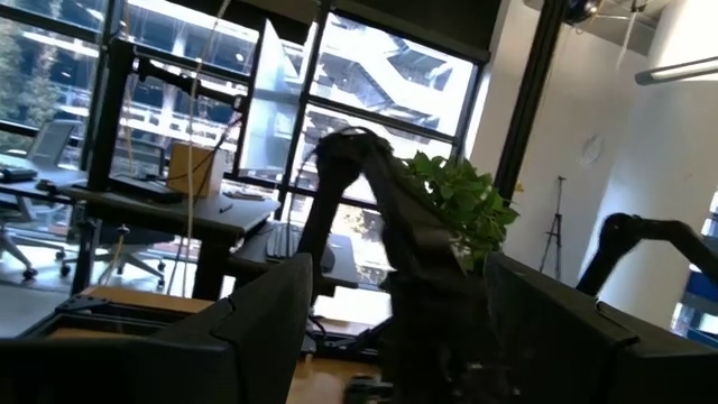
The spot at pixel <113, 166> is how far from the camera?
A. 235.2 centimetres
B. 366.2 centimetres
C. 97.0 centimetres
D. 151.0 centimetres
C.
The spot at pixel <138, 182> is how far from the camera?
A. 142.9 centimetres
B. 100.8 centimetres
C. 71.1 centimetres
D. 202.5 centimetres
B.
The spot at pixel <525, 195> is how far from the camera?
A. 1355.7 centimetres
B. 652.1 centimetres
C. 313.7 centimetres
C.
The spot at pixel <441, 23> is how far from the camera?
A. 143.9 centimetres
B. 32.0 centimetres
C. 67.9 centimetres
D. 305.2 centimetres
D.
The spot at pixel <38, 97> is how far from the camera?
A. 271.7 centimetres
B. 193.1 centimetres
A.
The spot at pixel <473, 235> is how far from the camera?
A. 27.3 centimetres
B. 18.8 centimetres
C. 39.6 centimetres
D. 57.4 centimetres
D.
